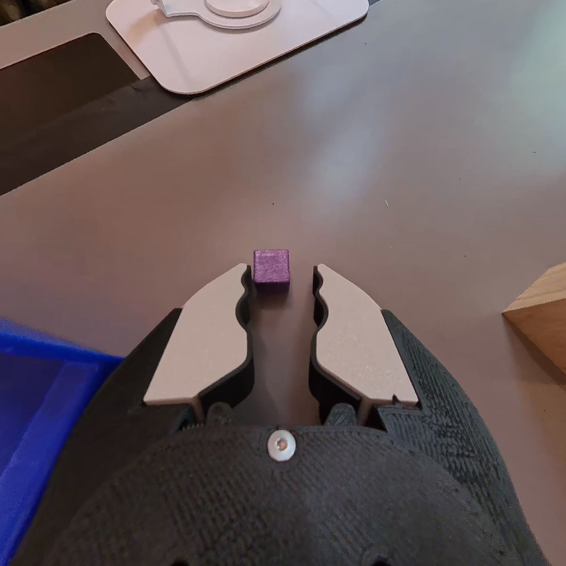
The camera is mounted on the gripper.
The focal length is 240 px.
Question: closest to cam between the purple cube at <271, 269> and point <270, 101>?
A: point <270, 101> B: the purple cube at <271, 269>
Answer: B

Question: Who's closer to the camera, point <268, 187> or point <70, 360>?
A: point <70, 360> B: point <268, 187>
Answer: A

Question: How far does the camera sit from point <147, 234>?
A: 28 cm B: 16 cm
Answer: B

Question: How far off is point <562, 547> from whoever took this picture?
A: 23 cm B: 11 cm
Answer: B

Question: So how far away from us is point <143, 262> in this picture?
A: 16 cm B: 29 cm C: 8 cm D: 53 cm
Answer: A

